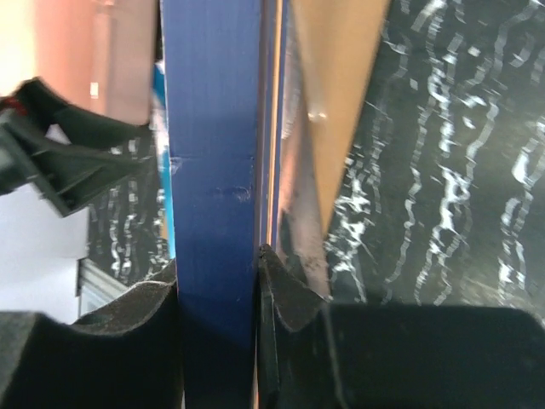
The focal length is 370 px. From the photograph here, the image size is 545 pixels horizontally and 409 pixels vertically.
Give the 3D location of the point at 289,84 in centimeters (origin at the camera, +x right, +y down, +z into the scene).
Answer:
(2.2, -15.6, 48.6)

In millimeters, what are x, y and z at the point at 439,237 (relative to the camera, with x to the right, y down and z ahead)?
(176, 35, 403)

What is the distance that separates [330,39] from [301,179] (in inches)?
6.79

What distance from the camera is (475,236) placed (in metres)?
0.384

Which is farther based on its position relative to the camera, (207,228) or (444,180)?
(444,180)

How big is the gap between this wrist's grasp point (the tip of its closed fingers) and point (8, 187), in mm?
301

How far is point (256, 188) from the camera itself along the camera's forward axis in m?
0.083

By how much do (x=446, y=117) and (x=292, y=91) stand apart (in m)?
0.188

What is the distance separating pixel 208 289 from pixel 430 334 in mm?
67

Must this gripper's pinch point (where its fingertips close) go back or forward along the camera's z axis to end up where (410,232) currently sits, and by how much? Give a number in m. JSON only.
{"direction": "forward", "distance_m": 0.271}

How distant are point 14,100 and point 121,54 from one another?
270 mm

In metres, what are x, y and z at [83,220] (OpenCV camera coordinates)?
(-0.431, 0.036, 0.811)

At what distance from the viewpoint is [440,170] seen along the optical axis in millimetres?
398

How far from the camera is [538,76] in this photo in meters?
0.348

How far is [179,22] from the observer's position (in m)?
0.070

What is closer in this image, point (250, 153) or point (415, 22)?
point (250, 153)

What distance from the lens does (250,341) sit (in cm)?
9.8

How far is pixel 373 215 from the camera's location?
0.441 m

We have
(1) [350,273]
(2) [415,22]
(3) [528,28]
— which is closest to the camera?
(3) [528,28]

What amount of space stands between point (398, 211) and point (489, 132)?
0.383 feet

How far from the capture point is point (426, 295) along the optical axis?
0.414 m

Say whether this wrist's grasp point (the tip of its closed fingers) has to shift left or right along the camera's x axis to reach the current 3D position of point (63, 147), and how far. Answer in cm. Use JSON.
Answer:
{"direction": "left", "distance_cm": 16.4}

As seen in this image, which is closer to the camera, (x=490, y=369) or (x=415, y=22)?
(x=490, y=369)

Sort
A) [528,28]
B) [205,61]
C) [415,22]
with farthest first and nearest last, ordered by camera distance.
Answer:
[415,22]
[528,28]
[205,61]

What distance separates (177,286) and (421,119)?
37.7 cm

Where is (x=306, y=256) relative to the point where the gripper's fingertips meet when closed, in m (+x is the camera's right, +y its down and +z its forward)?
(0.063, 0.050, 0.342)

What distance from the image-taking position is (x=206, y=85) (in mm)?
75
